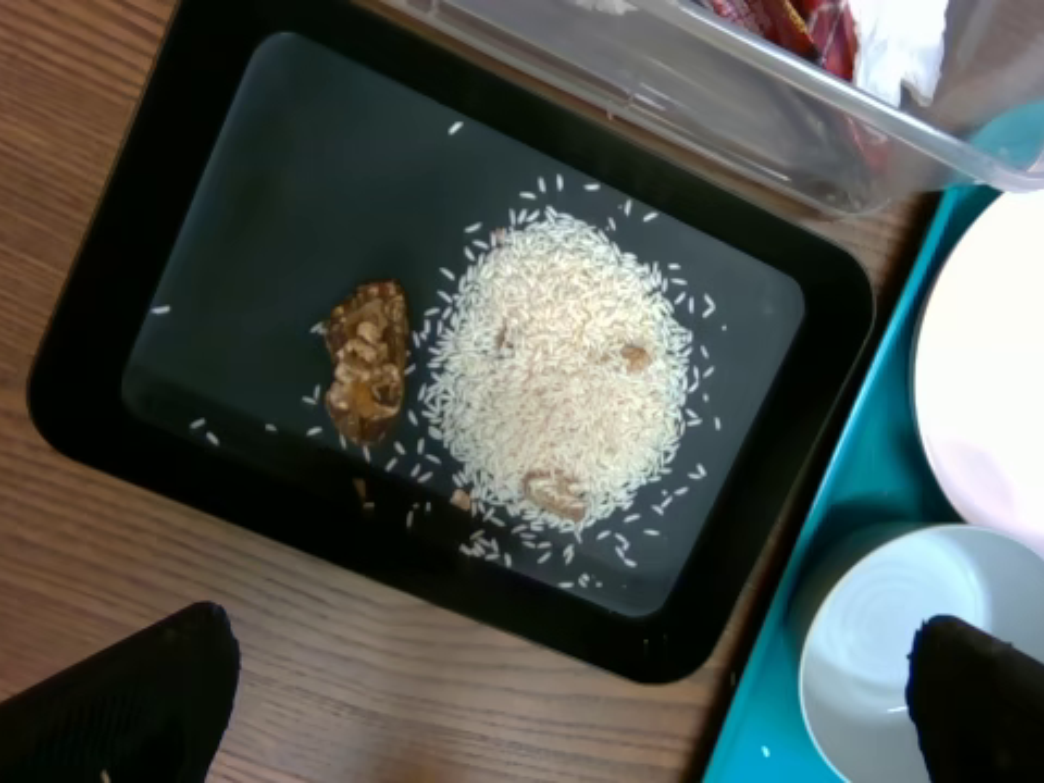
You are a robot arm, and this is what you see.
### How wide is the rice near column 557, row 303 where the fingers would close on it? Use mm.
about 106 mm

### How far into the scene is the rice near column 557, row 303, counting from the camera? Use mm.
about 290 mm

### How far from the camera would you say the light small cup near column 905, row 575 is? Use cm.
about 31.6 cm

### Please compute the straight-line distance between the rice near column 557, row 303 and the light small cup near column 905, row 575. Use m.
about 0.197 m

